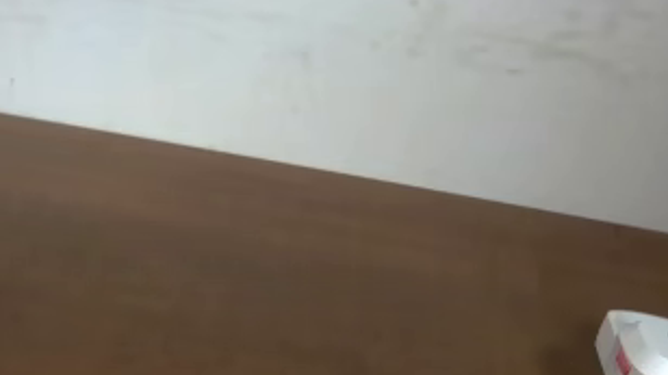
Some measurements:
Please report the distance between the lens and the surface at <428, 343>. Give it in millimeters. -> approximately 427 mm
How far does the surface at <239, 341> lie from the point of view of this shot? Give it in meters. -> approximately 0.397 m
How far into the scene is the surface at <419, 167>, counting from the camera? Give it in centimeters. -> approximately 63.1 cm
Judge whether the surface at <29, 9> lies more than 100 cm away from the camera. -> nope
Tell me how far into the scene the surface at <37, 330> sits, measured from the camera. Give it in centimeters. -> approximately 37.3 cm
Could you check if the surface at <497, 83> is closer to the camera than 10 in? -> nope
